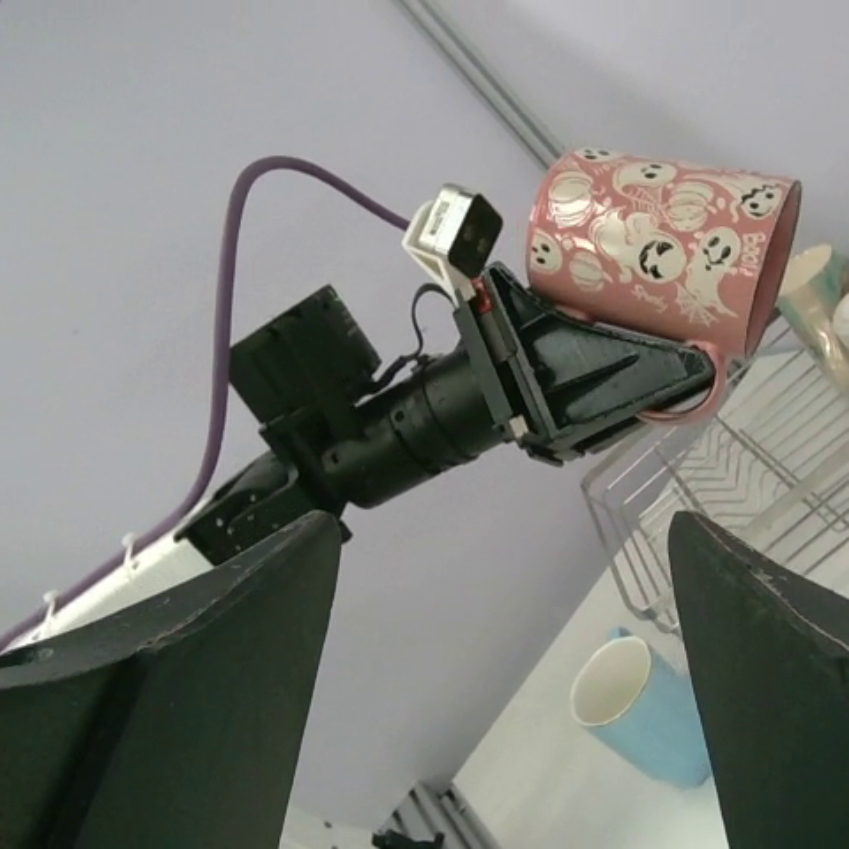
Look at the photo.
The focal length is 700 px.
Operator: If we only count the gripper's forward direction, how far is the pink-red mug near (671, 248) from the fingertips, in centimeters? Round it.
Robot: Something like 18 cm.
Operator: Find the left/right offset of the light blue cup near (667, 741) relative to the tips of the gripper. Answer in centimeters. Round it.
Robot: It's 12 cm to the right.
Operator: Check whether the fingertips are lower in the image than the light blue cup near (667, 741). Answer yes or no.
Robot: No.
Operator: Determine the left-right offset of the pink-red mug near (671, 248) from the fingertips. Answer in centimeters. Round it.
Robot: 7 cm to the right.
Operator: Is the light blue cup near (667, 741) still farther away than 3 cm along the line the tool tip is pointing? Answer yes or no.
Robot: Yes
